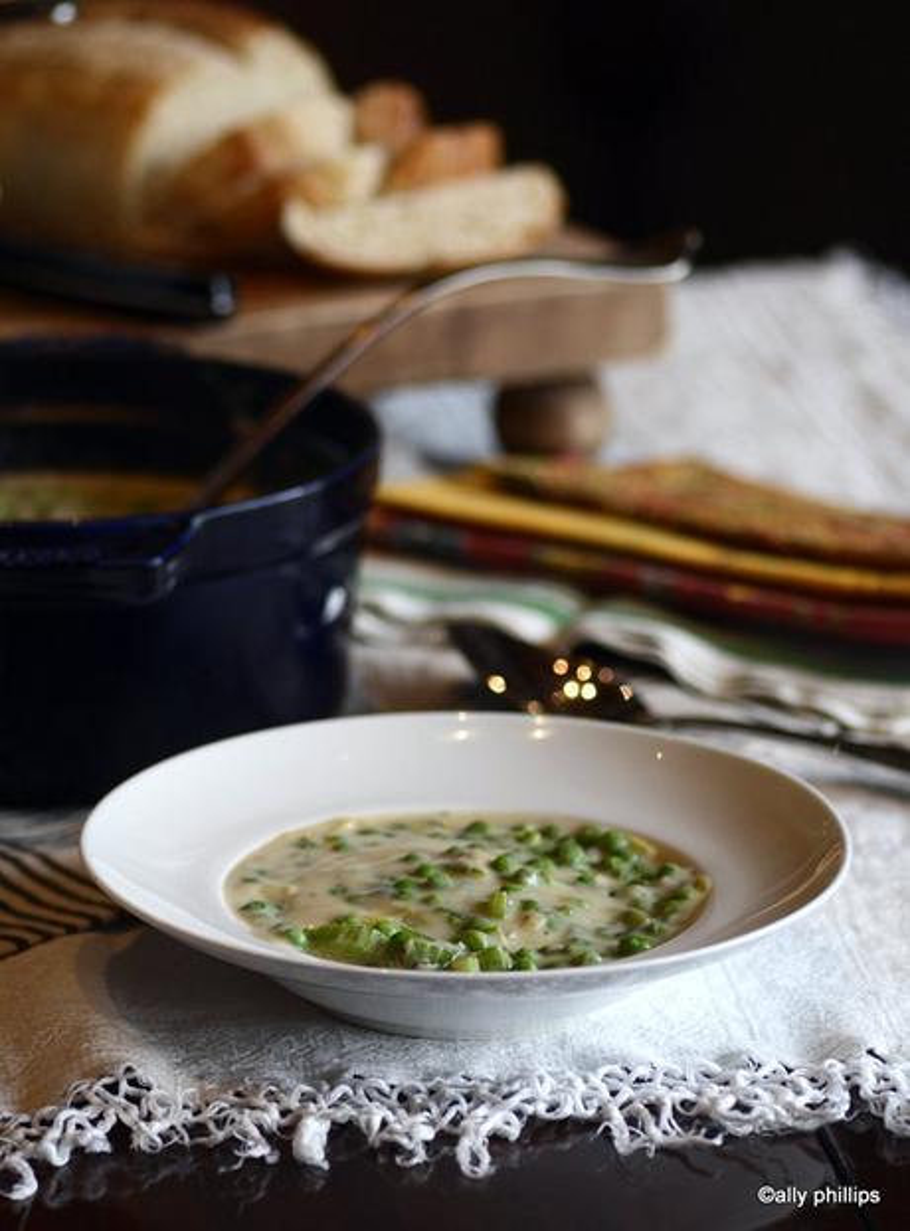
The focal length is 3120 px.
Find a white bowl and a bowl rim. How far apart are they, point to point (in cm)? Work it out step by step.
White bowl: at (463, 772), depth: about 105.9 cm
Bowl rim: at (489, 978), depth: about 88.3 cm
Offset in the image plane: about 5.0 cm
Depth offset = 105.9 - 88.3 = 17.6 cm
Straight-line distance = sqrt(offset in the image plane^2 + depth offset^2) = sqrt(5.0^2 + 17.6^2) = 18.3 cm
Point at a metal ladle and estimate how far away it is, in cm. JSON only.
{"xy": [426, 295], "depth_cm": 118.9}
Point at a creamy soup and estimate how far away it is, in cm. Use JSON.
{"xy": [467, 891], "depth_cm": 96.6}
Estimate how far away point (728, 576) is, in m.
1.320
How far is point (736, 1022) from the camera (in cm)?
96.8
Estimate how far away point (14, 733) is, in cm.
109.1
